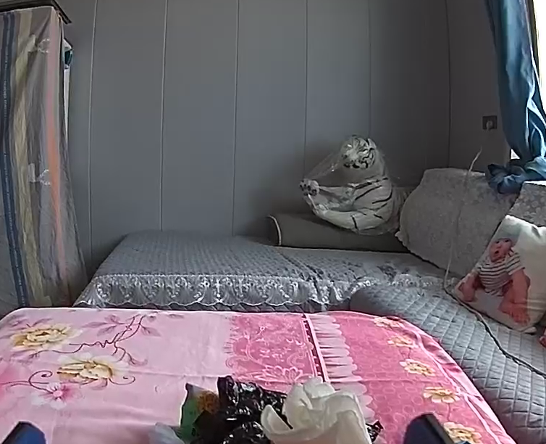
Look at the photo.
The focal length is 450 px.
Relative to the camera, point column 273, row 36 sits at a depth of 245.2cm.
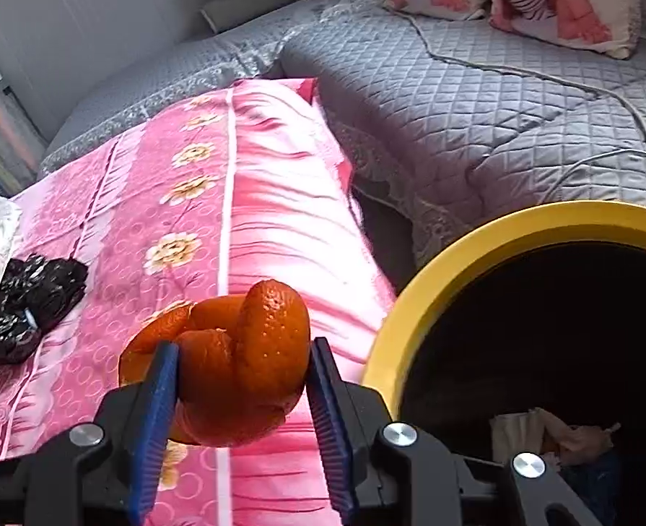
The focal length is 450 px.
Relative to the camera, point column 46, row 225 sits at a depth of 50.1cm.
